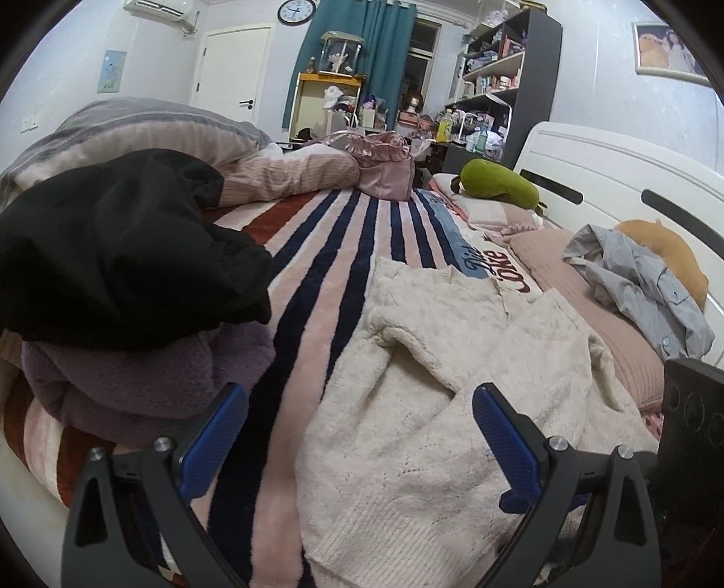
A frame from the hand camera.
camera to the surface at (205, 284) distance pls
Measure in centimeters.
11
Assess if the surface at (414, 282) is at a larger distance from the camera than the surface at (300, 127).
No.
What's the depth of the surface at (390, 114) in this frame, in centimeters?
241
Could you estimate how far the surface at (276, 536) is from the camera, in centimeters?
14
